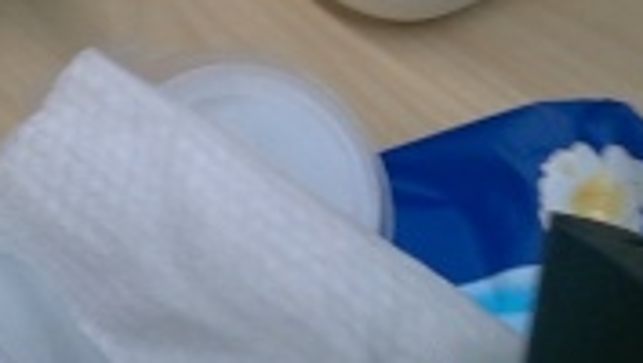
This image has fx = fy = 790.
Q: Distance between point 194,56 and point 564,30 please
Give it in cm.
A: The distance is about 11.8 cm.
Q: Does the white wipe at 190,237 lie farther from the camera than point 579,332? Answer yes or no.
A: yes
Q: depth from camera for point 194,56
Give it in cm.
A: It's 22.6 cm away.
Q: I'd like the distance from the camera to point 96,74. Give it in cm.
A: The camera is 13.5 cm from point 96,74.
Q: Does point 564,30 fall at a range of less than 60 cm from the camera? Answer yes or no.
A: yes
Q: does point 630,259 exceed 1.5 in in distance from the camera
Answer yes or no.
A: yes
